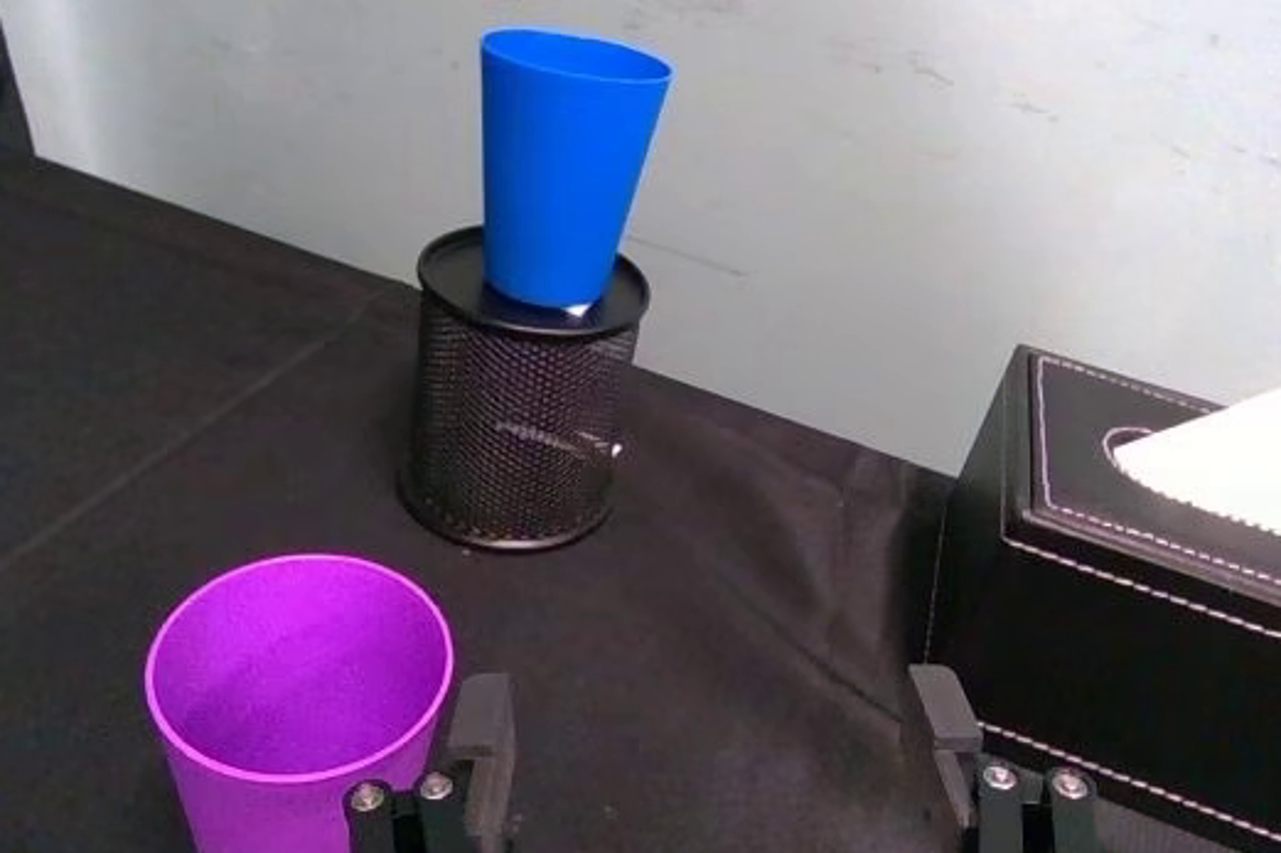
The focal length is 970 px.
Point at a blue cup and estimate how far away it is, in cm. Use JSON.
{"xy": [571, 104], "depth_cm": 29.4}
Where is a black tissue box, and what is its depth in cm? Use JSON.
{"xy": [1144, 640], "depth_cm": 28.5}
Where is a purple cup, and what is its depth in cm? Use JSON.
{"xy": [303, 669], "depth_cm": 24.5}
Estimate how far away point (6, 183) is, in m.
0.554
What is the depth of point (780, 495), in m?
0.431
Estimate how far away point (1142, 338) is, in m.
0.669
